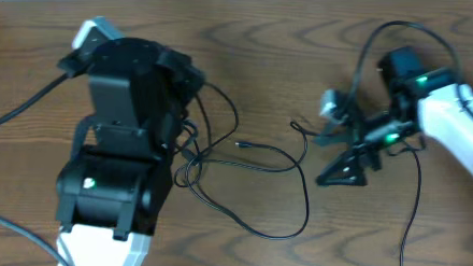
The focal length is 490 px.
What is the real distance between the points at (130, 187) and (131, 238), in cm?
4.2
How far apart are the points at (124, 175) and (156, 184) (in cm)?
3.0
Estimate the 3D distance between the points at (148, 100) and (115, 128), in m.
0.038
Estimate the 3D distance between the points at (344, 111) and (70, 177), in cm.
49.4
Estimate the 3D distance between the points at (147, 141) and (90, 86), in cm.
6.6
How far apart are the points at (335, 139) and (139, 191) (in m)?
0.484
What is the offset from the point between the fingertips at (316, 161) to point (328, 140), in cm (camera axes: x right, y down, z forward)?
2.1, -3.6, 3.2
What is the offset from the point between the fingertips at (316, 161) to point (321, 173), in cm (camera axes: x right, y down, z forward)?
0.7, 2.1, -5.1
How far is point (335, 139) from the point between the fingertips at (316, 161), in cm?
6.0
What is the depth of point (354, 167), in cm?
73.5
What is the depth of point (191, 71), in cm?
54.0
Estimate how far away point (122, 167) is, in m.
0.423
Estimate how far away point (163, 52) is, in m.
0.522
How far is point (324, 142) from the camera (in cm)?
85.3
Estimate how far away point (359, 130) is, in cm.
75.3
